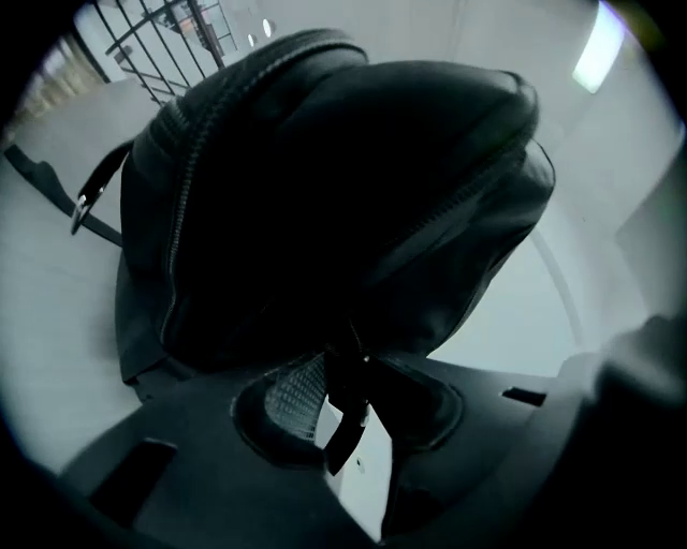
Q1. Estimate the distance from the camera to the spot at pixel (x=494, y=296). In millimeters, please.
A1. 573 mm

